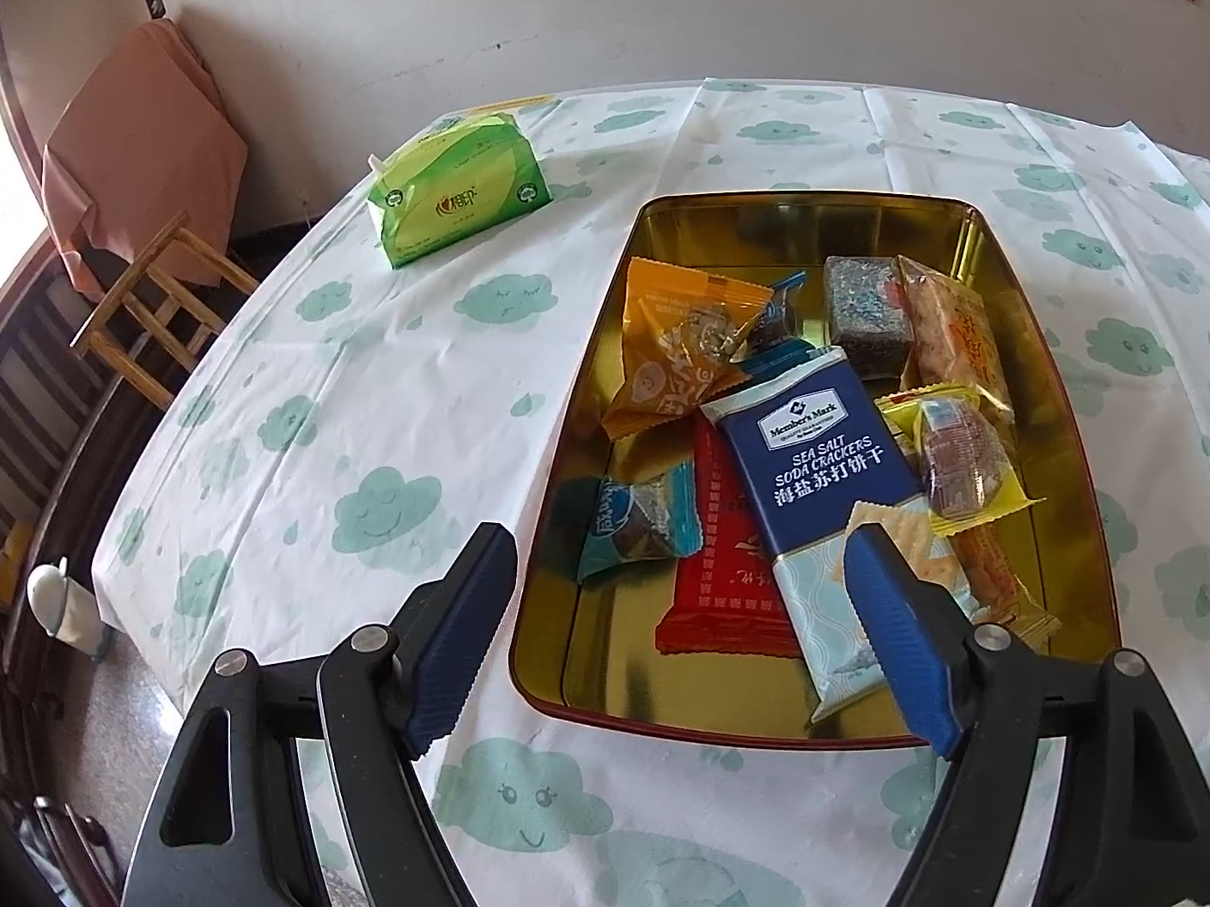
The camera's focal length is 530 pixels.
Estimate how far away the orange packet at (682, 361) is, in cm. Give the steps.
Real size ≈ 6.1 cm
Edge pixels: (671, 419), (702, 271)
Size in pixels = √((702 - 671)² + (419 - 271)²) = 151 px
Depth = focal length × real size / size in pixels = 530 × 6.1 / 151 = 21.4 cm
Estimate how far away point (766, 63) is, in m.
1.023
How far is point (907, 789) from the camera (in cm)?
12.4
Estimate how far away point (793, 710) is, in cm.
15.0
